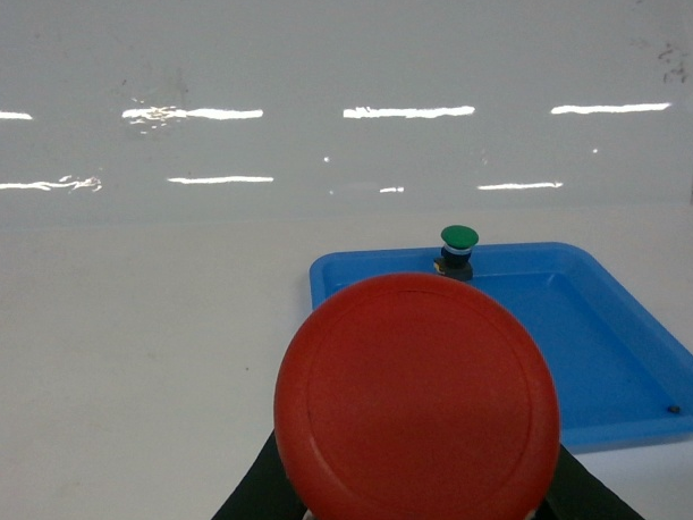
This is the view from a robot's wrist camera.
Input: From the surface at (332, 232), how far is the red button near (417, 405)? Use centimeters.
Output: about 56.6 cm
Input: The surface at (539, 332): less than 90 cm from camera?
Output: yes
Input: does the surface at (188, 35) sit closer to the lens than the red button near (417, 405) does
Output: no
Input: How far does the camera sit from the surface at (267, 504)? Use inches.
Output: about 2.4 in
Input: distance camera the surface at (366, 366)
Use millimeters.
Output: about 61 mm
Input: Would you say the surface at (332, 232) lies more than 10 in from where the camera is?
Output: yes
